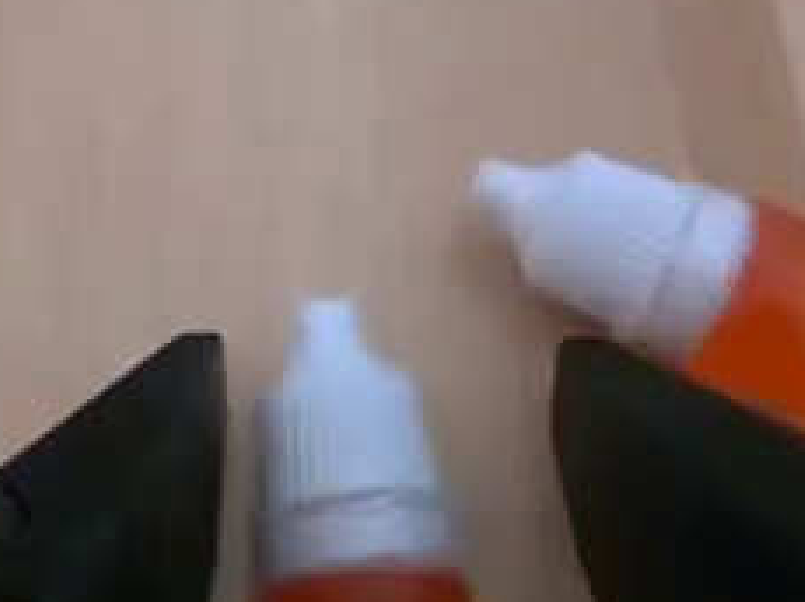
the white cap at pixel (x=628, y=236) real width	15 mm.
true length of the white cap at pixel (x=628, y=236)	27 mm.
